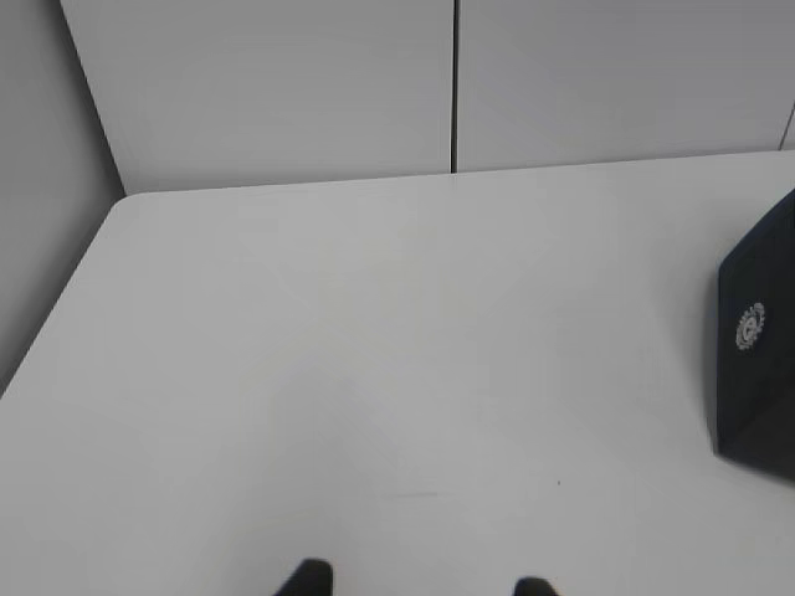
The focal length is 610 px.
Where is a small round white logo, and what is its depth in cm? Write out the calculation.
Pixel: (752, 322)
Edges: (739, 349), (761, 304)
Apparent size = sqrt((761 - 739)^2 + (349 - 304)^2) = 50 px
Real size: about 3.4 cm
Depth = focal length * real size / apparent size = 610 * 3.4 / 50 = 41.5 cm
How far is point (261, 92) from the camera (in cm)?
62.1
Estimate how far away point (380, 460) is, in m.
0.413
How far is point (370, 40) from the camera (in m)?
0.590
